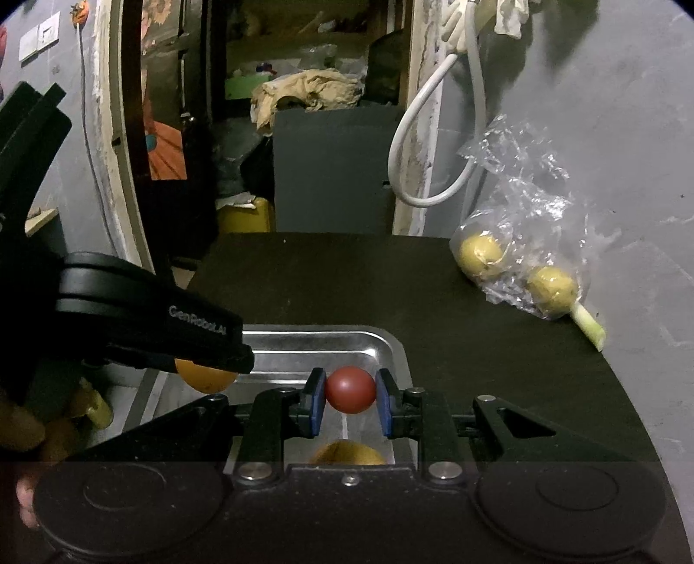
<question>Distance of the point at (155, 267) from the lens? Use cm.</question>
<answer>about 84.3 cm</answer>
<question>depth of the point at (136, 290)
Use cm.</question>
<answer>about 8.5 cm</answer>
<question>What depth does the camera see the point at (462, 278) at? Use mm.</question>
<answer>about 398 mm</answer>
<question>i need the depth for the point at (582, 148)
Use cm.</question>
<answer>about 30.6 cm</answer>
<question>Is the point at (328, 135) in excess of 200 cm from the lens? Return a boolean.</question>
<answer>false</answer>
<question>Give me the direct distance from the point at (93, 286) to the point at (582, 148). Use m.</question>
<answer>about 0.480 m</answer>
